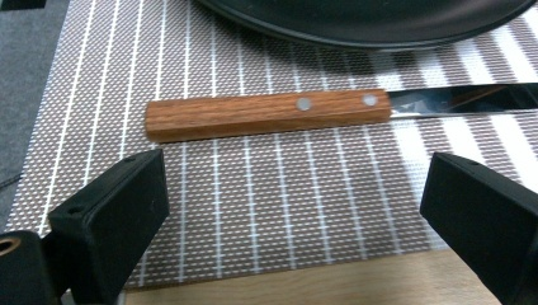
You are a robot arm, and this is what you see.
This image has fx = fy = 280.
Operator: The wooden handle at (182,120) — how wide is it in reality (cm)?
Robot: 1.4
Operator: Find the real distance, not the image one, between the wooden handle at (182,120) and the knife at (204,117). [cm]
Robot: 0.9
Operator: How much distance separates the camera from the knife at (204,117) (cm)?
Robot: 10.5
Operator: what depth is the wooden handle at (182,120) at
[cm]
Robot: 10.4
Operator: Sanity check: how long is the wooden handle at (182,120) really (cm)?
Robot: 9.6
